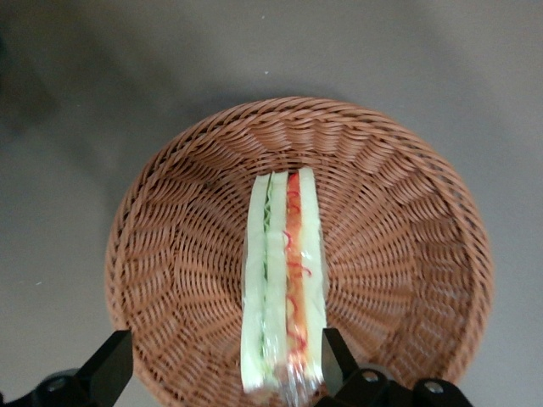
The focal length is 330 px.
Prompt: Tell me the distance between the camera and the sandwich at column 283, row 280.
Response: around 21.8 cm

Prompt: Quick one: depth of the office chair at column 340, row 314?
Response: I can't spot any office chair.

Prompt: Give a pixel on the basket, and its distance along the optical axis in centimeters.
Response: column 170, row 254, 28.7 cm

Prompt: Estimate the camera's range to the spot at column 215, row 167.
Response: around 26.4 cm

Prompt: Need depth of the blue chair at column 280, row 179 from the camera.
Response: I can't find the blue chair in this picture.

